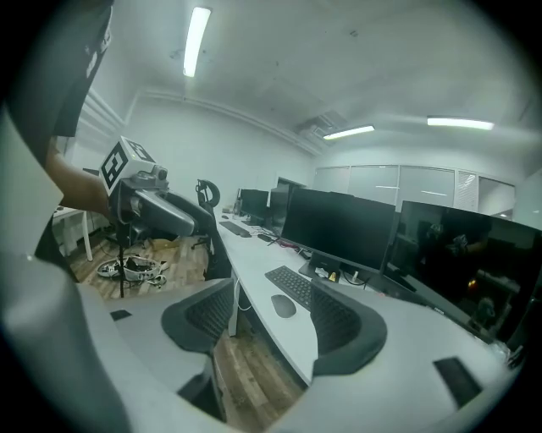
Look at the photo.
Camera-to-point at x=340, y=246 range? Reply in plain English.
In camera coordinates, the point at x=340, y=246 has a depth of 1.9 feet.
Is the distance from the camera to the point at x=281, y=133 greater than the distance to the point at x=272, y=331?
Yes.
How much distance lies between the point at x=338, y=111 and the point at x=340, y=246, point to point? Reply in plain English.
Measured point to point, the point at x=338, y=111 and the point at x=340, y=246 are 11.4 feet apart.
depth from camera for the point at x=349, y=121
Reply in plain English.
The range from the camera to the point at x=349, y=121 is 8.5 feet.
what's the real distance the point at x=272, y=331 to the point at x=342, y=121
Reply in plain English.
The vector from the point at x=272, y=331 to the point at x=342, y=121 has a length of 13.6 feet.
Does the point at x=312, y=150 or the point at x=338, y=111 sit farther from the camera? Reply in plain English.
Of the point at x=312, y=150 and the point at x=338, y=111, the camera is farther from the point at x=312, y=150.
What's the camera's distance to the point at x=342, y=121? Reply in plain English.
From the lens, the point at x=342, y=121 is about 8.7 feet away.
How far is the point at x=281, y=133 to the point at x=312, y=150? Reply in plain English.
The actual distance between the point at x=281, y=133 and the point at x=312, y=150 is close to 3.8 feet.
